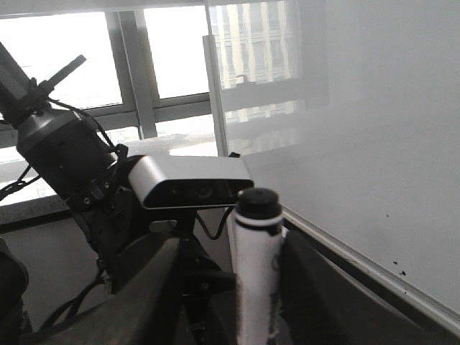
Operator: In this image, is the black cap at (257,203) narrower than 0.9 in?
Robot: yes
